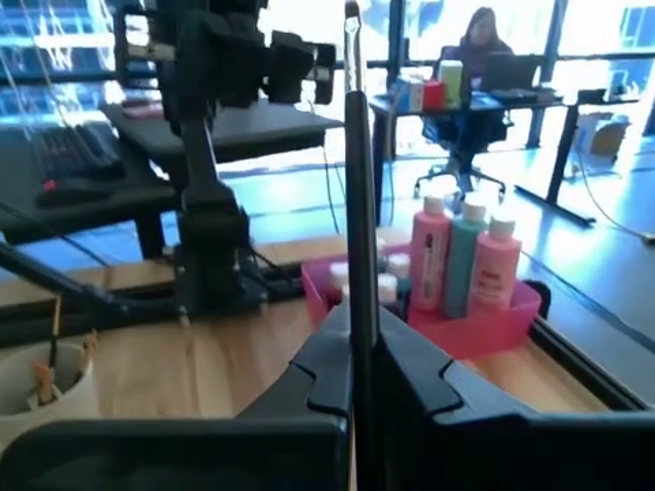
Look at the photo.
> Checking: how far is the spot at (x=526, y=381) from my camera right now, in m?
0.493 meters, roughly.
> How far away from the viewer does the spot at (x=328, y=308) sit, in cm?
The depth is 53.3 centimeters.
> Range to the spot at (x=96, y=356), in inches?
The camera is 20.8 inches from the spot at (x=96, y=356).
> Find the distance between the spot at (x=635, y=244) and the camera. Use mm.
Depth: 2597 millimeters.
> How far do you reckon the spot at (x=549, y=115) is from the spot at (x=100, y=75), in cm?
They're about 379.3 centimeters apart.
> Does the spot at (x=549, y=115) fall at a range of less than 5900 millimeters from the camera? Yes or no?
Yes.
